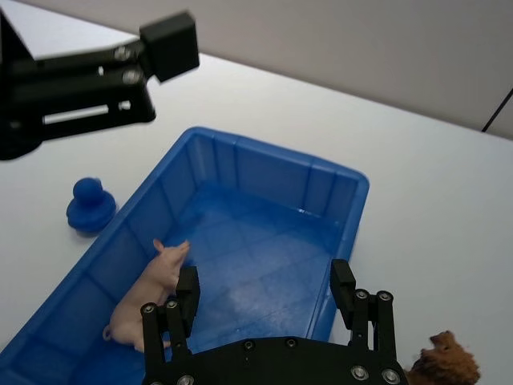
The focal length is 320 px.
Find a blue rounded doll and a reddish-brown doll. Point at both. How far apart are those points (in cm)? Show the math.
Blue rounded doll: at (88, 207), depth ~ 31.0 cm
Reddish-brown doll: at (443, 363), depth ~ 18.9 cm
Gap in the image plane ~ 29.2 cm
Depth gap = 31.0 - 18.9 = 12.1 cm
Straight-line distance = sqrt(gap in the image plane**2 + depth gap**2) = sqrt(29.2**2 + 12.1**2) = 31.6 cm
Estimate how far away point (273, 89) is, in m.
0.474
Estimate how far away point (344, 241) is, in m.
0.234
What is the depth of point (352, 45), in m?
0.429
